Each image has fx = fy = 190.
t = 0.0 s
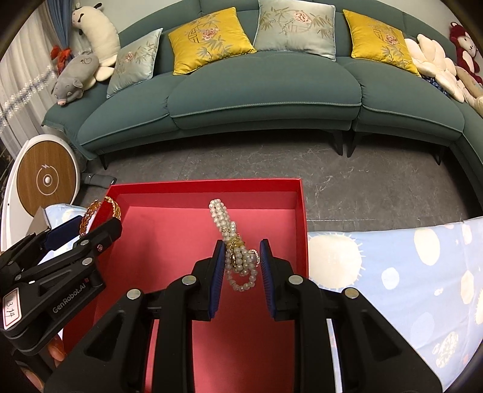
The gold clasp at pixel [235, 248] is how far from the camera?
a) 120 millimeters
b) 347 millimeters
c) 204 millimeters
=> a) 120 millimeters
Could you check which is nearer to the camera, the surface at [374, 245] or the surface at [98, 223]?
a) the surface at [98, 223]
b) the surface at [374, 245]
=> b) the surface at [374, 245]
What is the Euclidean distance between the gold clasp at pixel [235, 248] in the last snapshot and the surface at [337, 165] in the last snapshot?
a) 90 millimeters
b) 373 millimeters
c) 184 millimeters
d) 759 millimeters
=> d) 759 millimeters
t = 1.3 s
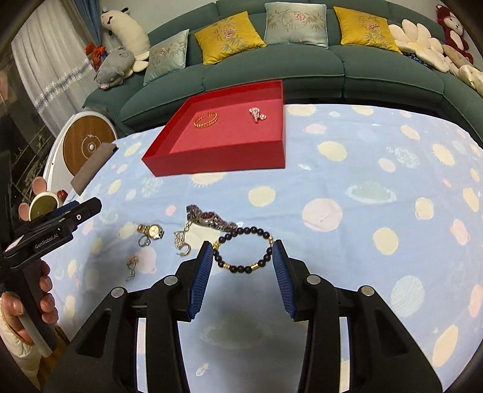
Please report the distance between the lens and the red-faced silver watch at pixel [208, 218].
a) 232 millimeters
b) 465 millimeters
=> a) 232 millimeters
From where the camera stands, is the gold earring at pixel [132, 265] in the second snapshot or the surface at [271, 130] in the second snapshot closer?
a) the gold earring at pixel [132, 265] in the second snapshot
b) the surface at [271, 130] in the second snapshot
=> a) the gold earring at pixel [132, 265] in the second snapshot
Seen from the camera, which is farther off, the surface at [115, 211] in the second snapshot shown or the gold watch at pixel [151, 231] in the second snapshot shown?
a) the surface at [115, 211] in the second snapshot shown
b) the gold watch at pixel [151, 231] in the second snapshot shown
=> a) the surface at [115, 211] in the second snapshot shown
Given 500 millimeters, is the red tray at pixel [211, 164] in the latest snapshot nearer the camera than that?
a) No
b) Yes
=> b) Yes
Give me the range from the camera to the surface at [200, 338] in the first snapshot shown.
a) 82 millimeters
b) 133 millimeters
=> b) 133 millimeters
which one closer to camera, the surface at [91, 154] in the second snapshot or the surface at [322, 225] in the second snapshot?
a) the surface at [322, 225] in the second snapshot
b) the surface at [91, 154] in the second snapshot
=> a) the surface at [322, 225] in the second snapshot
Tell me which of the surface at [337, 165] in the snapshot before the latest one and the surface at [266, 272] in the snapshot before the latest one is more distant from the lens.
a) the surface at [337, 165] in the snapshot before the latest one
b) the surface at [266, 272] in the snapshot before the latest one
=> a) the surface at [337, 165] in the snapshot before the latest one
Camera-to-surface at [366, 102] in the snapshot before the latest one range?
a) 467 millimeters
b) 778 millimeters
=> a) 467 millimeters
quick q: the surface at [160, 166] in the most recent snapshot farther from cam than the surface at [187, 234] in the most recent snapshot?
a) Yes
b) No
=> a) Yes
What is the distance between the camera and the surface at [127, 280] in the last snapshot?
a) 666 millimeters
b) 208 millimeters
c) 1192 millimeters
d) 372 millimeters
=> b) 208 millimeters
